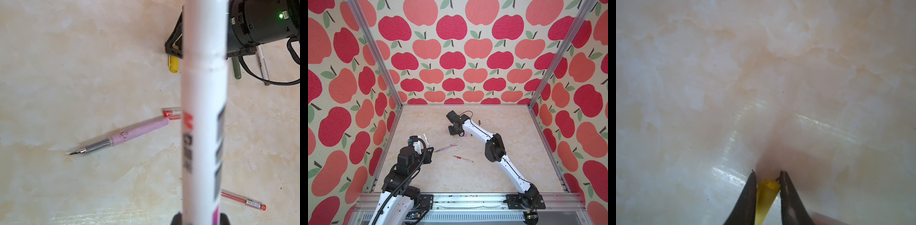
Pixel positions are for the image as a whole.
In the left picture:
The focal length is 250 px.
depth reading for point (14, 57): 11.8 inches
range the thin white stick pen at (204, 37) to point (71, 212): 10.3 inches
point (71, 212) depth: 10.7 inches
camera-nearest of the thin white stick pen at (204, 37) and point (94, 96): The thin white stick pen at (204, 37)
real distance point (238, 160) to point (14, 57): 12.3 inches
